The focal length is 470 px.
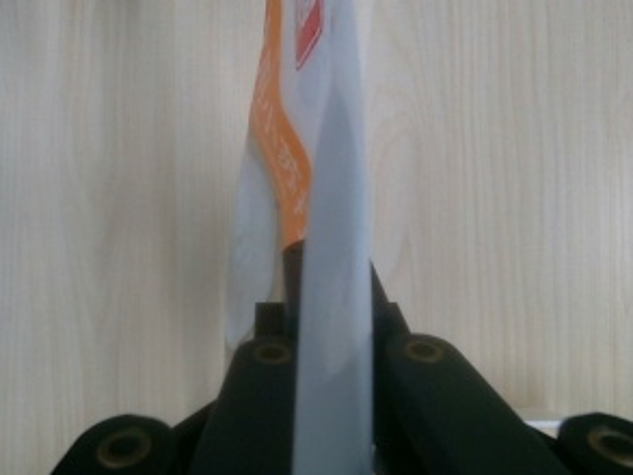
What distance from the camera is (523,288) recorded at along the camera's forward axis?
1.107 ft

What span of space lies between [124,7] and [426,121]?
207 millimetres

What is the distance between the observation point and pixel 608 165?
353mm

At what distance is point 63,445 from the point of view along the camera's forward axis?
27.0cm

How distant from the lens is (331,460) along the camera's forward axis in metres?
0.068

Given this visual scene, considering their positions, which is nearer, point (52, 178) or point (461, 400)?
point (461, 400)

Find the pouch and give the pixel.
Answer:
[312, 180]

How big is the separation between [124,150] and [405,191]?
183mm

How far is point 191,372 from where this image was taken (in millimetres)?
288

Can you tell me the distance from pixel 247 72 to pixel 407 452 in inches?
10.93

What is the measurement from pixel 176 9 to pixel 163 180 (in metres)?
0.108

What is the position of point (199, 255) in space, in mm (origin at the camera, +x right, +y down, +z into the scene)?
(-73, 12, 290)

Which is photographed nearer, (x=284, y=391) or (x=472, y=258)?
(x=284, y=391)

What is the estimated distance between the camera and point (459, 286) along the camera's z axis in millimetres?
327

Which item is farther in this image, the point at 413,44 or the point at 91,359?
the point at 413,44

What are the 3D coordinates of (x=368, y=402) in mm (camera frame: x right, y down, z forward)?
(8, 26, 74)

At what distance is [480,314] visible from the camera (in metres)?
0.330

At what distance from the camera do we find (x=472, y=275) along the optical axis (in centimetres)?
32.9
